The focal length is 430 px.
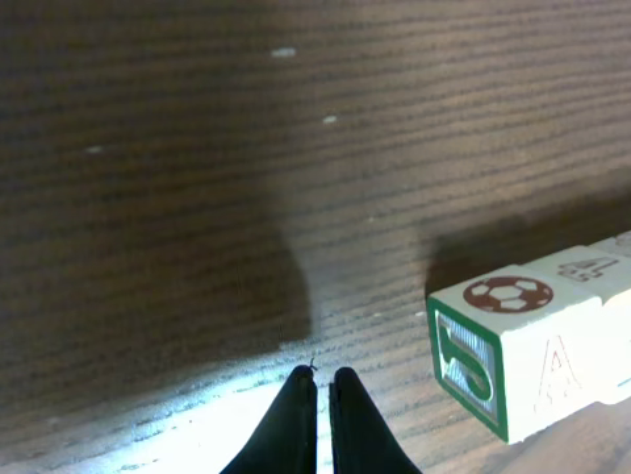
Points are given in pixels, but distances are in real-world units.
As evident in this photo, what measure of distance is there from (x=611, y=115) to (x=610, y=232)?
0.125ft

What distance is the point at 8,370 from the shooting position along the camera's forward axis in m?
0.09

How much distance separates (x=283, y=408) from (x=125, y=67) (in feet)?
0.23

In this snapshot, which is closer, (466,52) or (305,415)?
(305,415)

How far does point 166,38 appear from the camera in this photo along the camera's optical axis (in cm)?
8.6

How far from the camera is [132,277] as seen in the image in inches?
3.63

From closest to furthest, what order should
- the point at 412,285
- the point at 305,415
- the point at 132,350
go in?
the point at 305,415 < the point at 132,350 < the point at 412,285

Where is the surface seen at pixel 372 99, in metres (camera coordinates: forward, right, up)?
(0.103, 0.014, 0.033)

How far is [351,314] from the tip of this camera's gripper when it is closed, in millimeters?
23

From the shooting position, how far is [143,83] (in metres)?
0.09

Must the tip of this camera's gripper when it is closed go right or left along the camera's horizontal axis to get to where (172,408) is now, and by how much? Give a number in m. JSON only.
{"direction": "left", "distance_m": 0.034}

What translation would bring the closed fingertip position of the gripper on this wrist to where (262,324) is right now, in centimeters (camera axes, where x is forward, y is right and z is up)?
(0.9, -1.4, 1.3)

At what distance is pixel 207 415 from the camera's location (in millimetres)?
104

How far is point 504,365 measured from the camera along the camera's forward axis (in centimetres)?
9.2

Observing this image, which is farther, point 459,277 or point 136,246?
point 459,277

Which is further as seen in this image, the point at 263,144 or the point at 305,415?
the point at 263,144

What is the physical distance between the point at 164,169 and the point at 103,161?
12 millimetres

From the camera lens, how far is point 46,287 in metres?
0.09

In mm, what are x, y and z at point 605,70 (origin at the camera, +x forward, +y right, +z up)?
(126, 88, 50)

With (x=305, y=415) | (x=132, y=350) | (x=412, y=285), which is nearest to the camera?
(x=305, y=415)

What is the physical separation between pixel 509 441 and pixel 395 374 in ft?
0.11

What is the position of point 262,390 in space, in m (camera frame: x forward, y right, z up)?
(0.108, -0.013, -0.039)

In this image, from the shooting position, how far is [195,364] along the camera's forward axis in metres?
0.10

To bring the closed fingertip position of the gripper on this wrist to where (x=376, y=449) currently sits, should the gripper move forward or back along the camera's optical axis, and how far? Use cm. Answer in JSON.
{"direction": "back", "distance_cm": 3.6}

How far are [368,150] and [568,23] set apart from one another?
0.07m

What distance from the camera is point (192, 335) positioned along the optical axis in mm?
99

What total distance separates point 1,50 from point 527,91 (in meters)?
0.12
